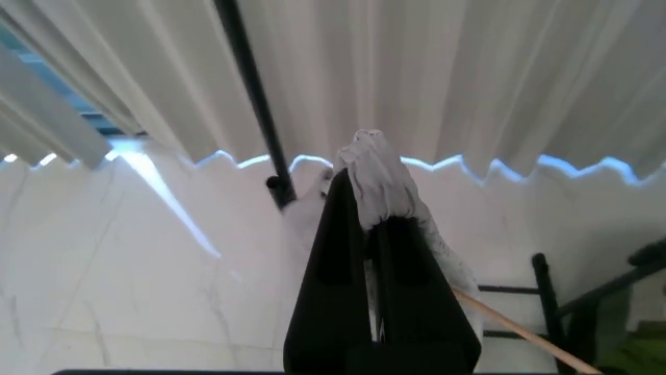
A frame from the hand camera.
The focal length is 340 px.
Query: Estimate the distance between the camera and point column 452, row 42.
Result: ~0.94 m
Query: Camera-wise, point column 128, row 76 or point column 128, row 198, which is closer?
Result: point column 128, row 76
Query: I want to know how far point column 73, row 306 is from the camera.
Result: ~1.22 m
Query: distance from point column 583, row 191 to point column 173, row 316?
Result: ~1.58 m
Query: Please tell me the depth of point column 583, row 191 as seen from the camera.
Result: ~1.28 m
Query: Which has more distance from the camera: point column 173, row 316 or point column 132, row 228?
Result: point column 132, row 228
Query: Length of the straight line joining point column 128, row 198 and point column 132, row 228?
Result: ~0.16 m
